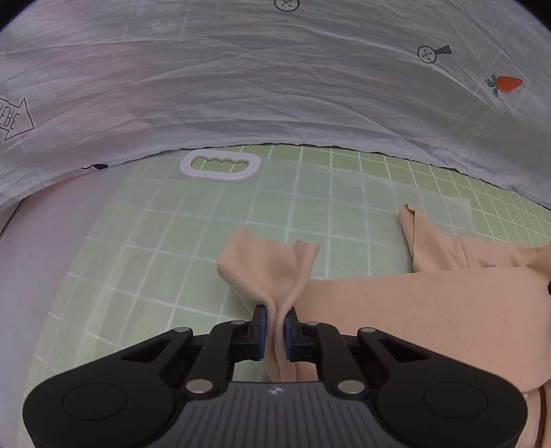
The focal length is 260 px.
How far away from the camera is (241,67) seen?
0.265 m

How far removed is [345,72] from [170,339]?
35.1 cm

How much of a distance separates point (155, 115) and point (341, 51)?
261 millimetres

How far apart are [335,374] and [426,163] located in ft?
1.226

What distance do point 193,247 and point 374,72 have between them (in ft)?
1.031

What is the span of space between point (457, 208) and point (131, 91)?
1.482ft

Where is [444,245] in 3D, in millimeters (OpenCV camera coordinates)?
(168, -6, 215)

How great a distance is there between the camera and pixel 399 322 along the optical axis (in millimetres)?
172

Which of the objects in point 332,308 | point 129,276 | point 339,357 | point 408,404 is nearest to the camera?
point 408,404

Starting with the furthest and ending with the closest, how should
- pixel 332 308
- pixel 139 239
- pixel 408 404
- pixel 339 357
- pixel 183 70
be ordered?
pixel 183 70 > pixel 139 239 > pixel 332 308 > pixel 339 357 > pixel 408 404

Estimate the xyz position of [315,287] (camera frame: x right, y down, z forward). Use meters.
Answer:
(0.032, 0.027, 0.193)

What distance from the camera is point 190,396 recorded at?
55mm

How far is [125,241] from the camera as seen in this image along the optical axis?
8.95 inches

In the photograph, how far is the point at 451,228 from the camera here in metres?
0.250

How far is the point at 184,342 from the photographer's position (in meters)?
0.083

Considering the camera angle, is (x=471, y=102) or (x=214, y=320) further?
(x=471, y=102)

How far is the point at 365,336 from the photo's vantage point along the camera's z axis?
0.290 feet

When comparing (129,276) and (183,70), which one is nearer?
(129,276)

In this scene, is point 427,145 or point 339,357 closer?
point 339,357

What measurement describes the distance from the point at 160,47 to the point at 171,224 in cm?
23.4

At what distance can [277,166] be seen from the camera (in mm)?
293

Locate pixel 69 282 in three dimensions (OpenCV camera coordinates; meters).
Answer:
(-0.205, 0.031, 0.197)

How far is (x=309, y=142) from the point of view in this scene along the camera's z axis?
1.060 ft
